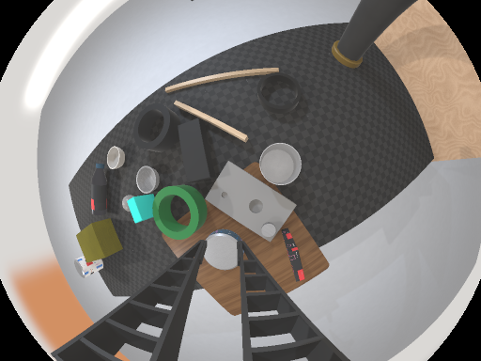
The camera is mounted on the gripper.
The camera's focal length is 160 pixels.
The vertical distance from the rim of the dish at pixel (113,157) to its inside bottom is 22 mm.
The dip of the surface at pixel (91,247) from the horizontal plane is 0 deg.
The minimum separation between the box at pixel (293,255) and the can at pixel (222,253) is 82 mm.
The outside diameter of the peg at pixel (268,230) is 27 mm.
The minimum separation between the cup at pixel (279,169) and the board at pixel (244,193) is 9 mm.
